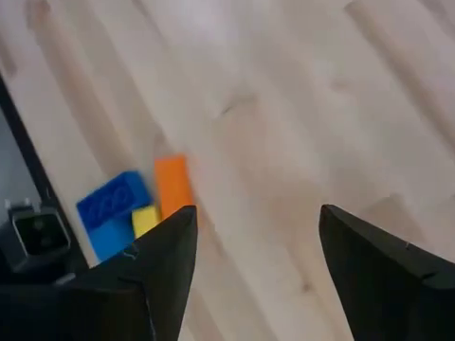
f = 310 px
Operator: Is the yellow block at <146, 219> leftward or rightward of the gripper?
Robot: left
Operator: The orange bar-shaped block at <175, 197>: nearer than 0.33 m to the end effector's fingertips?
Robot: yes
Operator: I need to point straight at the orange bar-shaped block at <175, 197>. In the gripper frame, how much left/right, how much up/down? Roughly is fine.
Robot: left 0.06 m, then down 0.06 m
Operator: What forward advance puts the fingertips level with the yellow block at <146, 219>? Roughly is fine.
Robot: about 0.14 m
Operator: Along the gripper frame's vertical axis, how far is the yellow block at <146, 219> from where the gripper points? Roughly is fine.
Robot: down 0.08 m
